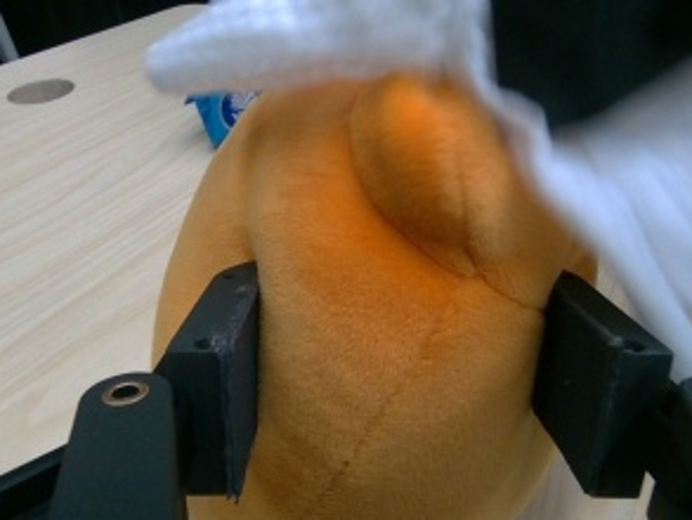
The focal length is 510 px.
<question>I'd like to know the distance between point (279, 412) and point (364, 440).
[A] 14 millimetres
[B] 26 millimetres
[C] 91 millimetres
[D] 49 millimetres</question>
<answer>[A] 14 millimetres</answer>
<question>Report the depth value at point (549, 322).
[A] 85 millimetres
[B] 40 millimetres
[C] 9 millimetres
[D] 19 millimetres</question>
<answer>[A] 85 millimetres</answer>
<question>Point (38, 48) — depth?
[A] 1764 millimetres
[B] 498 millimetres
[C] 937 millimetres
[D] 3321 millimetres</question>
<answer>[A] 1764 millimetres</answer>
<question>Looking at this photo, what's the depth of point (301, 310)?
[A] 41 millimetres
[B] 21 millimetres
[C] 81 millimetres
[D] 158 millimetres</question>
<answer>[C] 81 millimetres</answer>
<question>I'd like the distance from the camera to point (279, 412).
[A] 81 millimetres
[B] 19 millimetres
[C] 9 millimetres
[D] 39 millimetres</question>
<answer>[A] 81 millimetres</answer>
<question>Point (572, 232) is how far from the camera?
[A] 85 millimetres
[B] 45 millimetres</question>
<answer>[A] 85 millimetres</answer>
